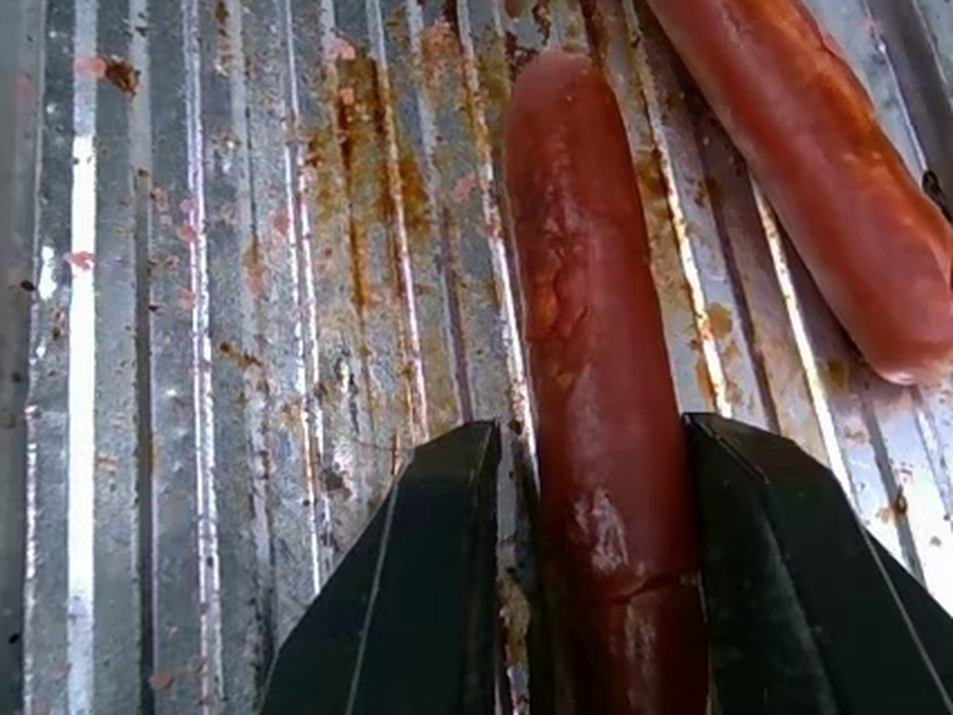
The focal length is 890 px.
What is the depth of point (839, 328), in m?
0.118
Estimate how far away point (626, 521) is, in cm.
8.6
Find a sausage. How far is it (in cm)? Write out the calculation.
Location: (920, 310)
Endpoints: (729, 134), (844, 60)
Size in the image = √((844 - 729)² + (134 - 60)²) = 137 px
True size ≈ 1.7 cm
Depth = focal length · true size / size in the image = 890 · 1.7 / 137 = 11.0 cm
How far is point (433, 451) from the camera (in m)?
0.090
